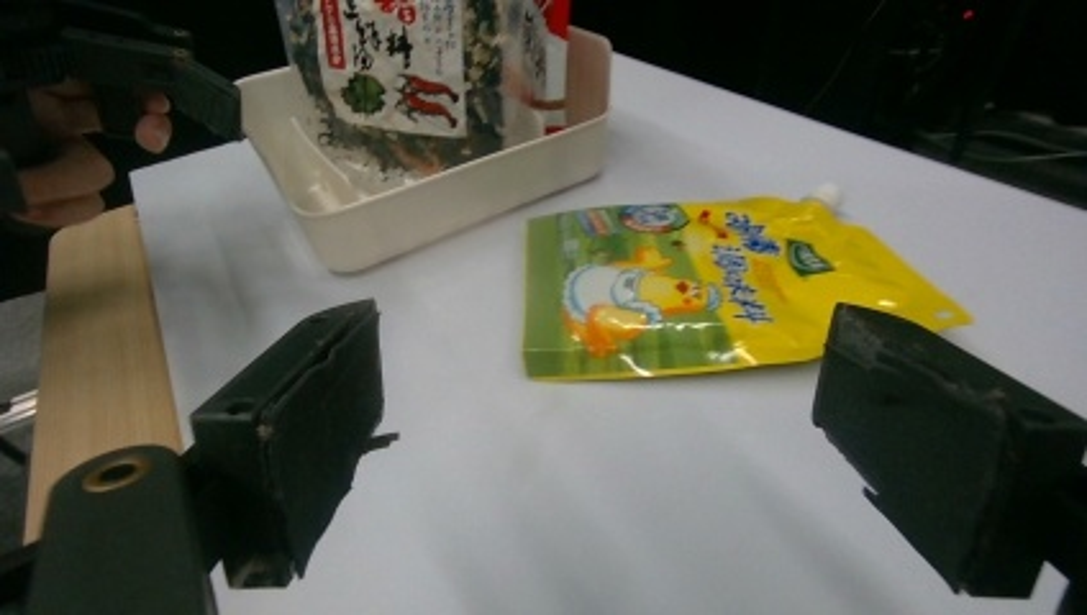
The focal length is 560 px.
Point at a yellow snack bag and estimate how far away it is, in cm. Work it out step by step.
Pixel: (678, 288)
Opposite edges: (525, 297), (920, 275)
Size in pixels = sqrt((920 - 525)^2 + (297 - 275)^2) = 396 px
Physical size: about 20.0 cm
Distance from the camera = focal length * physical size / size in pixels = 560 * 20.0 / 396 = 28.3 cm
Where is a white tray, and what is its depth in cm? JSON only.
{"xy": [360, 226], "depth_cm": 31.9}
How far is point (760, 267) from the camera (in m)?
0.30
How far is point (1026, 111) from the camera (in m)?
1.73
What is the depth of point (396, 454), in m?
0.24
